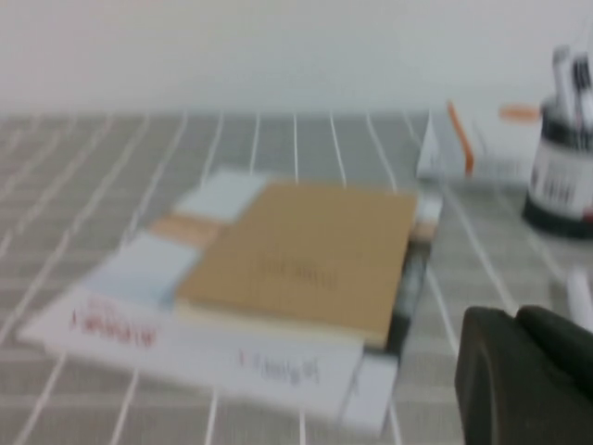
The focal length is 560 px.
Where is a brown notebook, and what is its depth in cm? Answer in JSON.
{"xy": [311, 255], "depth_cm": 42.1}
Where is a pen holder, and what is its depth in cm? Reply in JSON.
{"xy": [559, 203], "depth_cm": 45.4}
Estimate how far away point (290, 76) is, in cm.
75.5
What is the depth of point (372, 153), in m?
0.638
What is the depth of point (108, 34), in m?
0.735
